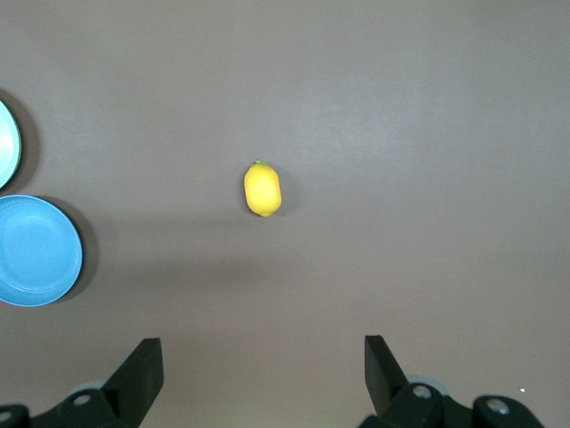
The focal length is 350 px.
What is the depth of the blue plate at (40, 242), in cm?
63.0
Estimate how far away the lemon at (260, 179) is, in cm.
57.1
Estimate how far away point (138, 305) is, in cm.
63.3
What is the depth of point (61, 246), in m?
0.607
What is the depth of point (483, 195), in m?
0.603
